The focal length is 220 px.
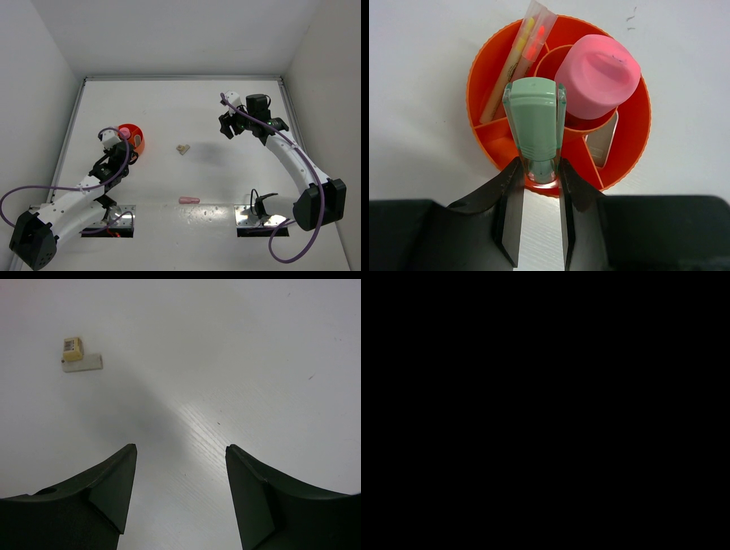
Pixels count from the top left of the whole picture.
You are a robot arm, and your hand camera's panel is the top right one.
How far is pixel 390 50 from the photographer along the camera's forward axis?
0.233m

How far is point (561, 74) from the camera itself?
0.406 ft

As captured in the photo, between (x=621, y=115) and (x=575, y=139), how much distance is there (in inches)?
2.57

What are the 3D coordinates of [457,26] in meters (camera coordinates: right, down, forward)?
(-0.111, -0.129, 0.257)

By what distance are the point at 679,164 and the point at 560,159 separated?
0.225 m

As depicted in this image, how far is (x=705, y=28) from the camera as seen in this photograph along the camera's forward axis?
36.1 cm

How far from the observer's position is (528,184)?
0.161m

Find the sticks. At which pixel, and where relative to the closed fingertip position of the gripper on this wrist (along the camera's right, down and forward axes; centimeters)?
[517, 53], offset (-2.1, -8.5, 3.0)

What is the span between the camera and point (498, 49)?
17.7 cm

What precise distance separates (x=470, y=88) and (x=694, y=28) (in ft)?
1.240

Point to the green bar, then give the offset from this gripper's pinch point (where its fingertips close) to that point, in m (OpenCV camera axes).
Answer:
(533,115), offset (-0.001, -0.028, -0.049)

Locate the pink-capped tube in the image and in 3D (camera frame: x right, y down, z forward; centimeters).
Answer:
(597,76), at (2.4, -3.1, 11.5)

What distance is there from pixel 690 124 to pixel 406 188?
35.8 centimetres

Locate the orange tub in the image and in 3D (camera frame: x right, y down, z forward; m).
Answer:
(634,141), at (0.071, 0.005, 0.190)

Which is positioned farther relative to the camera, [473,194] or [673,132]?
[673,132]

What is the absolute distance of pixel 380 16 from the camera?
0.779 feet

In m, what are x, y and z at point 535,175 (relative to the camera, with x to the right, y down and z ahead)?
(-0.011, 0.025, 0.143)

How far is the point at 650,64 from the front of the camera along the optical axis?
1.037ft

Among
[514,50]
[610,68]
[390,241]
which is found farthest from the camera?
[514,50]

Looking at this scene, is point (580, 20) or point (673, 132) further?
point (673, 132)

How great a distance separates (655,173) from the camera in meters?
0.280
